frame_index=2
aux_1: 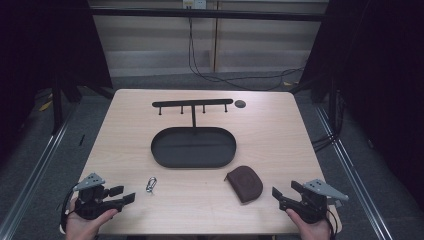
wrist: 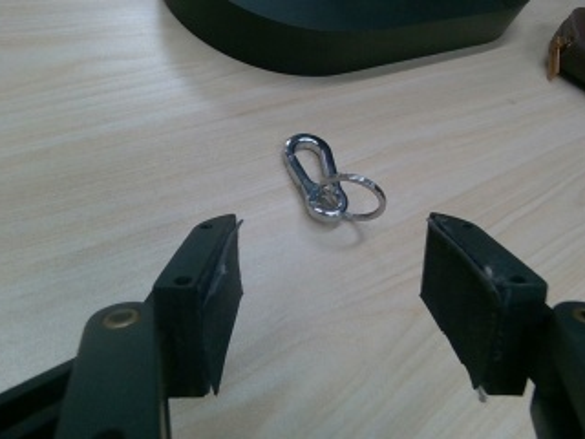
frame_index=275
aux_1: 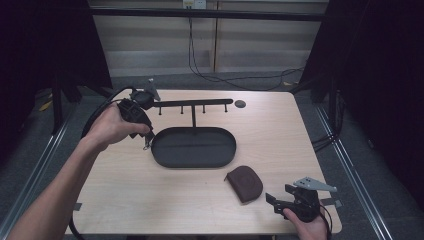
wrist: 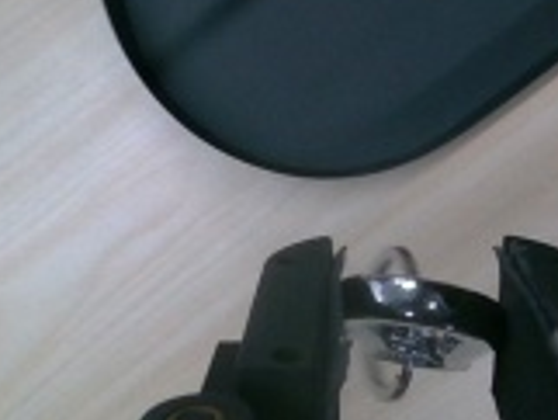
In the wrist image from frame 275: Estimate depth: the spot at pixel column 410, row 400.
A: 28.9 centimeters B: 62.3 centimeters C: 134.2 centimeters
A

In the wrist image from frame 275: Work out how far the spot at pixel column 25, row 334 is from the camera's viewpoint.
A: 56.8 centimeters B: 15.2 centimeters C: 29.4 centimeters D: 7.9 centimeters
C

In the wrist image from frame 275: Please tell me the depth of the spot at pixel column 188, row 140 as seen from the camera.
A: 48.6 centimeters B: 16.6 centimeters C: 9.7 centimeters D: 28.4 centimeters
D

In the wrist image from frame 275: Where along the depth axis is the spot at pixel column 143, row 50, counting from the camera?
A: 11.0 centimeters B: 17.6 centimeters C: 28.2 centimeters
C

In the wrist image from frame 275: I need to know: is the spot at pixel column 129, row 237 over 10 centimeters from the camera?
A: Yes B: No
A

